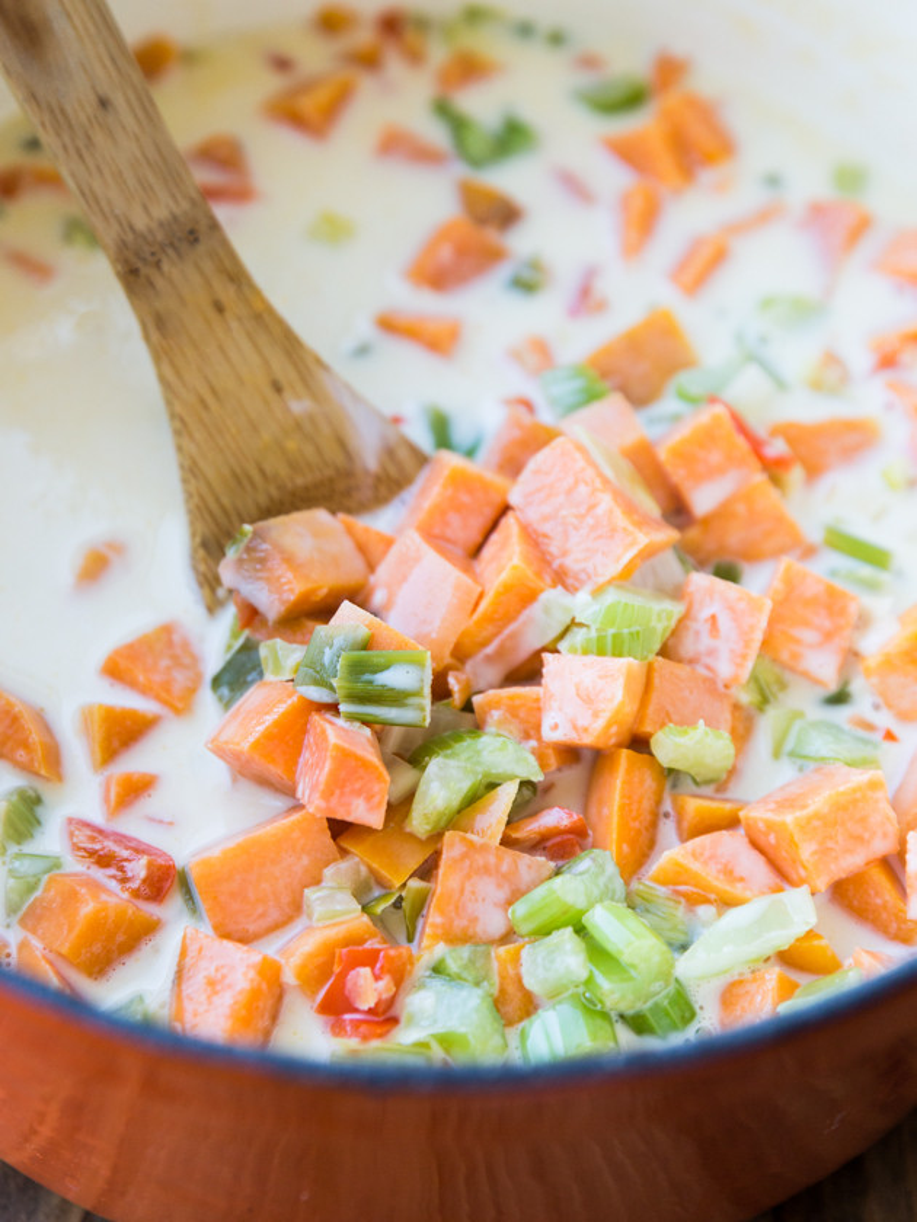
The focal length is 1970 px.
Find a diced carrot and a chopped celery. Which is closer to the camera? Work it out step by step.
Diced carrot: pixel (584, 518), depth ≈ 25.9 cm
Chopped celery: pixel (748, 934), depth ≈ 22.9 cm
Comparison: 22.9 < 25.9
Answer: chopped celery
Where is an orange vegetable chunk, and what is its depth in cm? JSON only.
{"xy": [824, 825], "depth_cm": 23.5}
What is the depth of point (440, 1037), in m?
0.218
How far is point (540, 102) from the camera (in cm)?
32.8
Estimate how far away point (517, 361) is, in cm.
30.0
